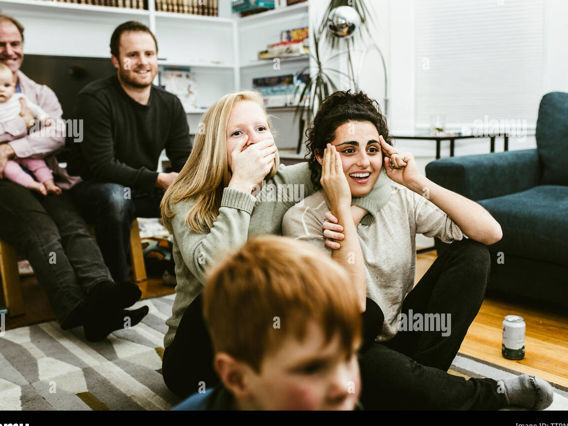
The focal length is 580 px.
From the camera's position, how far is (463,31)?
11.6 ft

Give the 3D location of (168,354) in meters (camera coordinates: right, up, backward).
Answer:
(-0.30, -0.37, -1.50)

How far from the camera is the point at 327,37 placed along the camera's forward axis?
12.4 feet

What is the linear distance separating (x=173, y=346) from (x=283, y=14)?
3207 mm

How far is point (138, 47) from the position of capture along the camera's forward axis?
2.72 m

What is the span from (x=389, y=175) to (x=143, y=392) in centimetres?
97

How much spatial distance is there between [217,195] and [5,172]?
1.43 m

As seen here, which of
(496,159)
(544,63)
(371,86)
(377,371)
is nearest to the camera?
(377,371)

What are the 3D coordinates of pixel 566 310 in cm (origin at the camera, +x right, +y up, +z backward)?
(114, -40, -234)

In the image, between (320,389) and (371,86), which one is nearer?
(320,389)

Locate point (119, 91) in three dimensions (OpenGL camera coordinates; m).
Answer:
(-0.79, 0.59, -2.77)

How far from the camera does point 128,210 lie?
8.60ft

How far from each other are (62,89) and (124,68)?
0.93m

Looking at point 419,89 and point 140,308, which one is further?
point 419,89

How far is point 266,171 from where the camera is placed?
4.78 ft

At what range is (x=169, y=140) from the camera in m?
2.91

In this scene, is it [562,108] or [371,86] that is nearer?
[562,108]

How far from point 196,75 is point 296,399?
13.2 feet

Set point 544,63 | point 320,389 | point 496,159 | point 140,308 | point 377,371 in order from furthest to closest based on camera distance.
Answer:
1. point 544,63
2. point 496,159
3. point 140,308
4. point 377,371
5. point 320,389

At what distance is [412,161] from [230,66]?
300 centimetres

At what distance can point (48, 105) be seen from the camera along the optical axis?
9.27 ft

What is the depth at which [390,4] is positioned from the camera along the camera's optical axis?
3727mm

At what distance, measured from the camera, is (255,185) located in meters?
1.48
